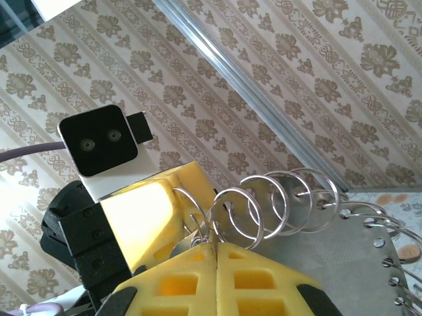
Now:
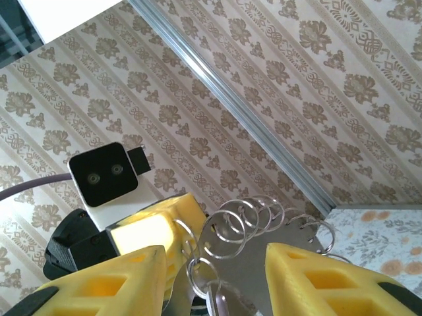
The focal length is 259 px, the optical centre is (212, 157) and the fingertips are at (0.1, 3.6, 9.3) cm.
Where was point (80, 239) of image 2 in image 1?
[74, 211]
